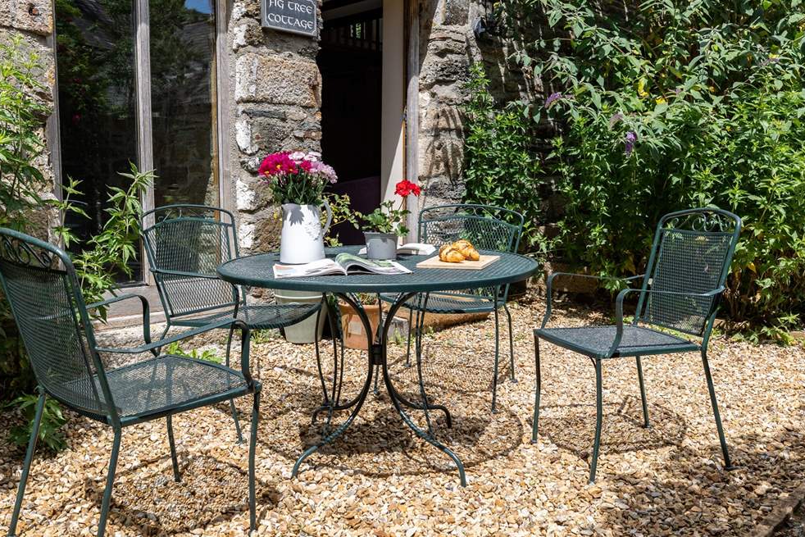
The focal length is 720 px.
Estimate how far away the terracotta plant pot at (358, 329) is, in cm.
410.4
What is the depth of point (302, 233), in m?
2.531
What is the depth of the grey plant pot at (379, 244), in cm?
260.2
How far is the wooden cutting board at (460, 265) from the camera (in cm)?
250.0
